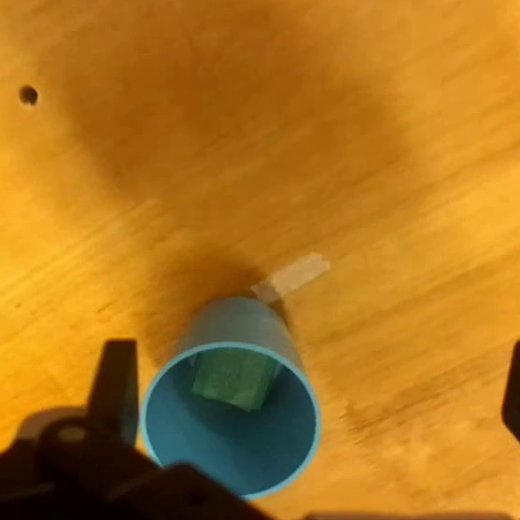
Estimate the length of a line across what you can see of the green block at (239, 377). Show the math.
True size ≈ 4.1 cm
Edge pixels: (193, 363), (271, 387)
Size in pixels = √((271 − 193)² + (387 − 363)²) = 82 px
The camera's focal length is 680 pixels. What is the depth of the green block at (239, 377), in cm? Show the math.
Distance = focal length × true size ÷ size in pixels = 680 × 4.1 ÷ 82 = 34.0 cm
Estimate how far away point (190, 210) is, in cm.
34.0
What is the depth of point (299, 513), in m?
0.399
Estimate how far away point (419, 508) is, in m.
0.388
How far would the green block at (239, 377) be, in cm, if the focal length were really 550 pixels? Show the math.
Distance = focal length × true size ÷ size in pixels = 550 × 4.1 ÷ 82 = 27.5 cm
